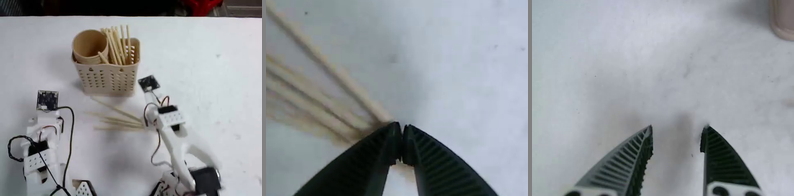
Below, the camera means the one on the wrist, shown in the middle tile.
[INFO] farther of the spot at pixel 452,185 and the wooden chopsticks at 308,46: wooden chopsticks at 308,46
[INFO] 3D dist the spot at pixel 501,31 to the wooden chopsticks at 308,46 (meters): 0.093
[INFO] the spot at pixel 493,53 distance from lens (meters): 0.125
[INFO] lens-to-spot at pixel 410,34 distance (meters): 0.125
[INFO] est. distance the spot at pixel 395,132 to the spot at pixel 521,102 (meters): 0.066
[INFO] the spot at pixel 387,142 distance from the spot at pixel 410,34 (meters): 0.052
